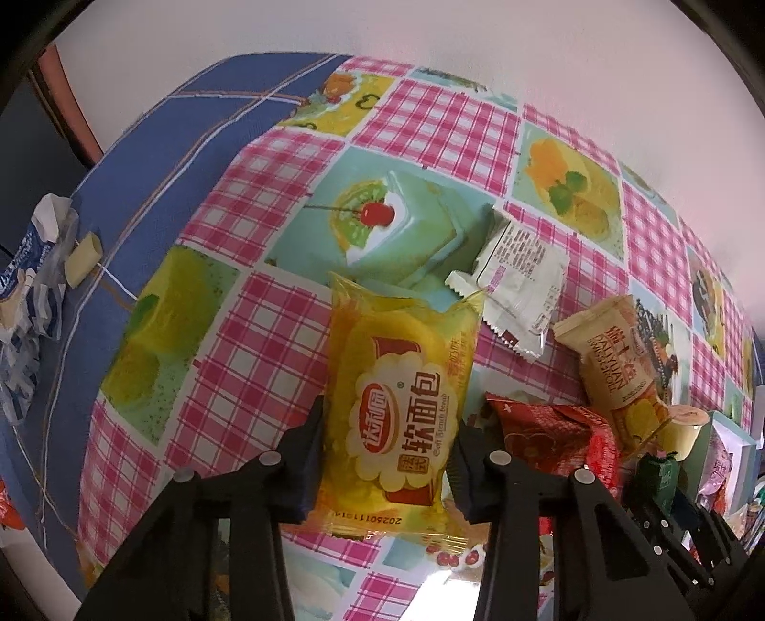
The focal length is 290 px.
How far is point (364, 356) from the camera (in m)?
0.087
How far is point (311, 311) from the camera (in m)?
0.146
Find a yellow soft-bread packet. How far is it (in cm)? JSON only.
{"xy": [399, 357], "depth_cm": 8.5}
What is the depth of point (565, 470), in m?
0.086
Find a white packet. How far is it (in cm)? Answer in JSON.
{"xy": [519, 270], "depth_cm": 14.2}
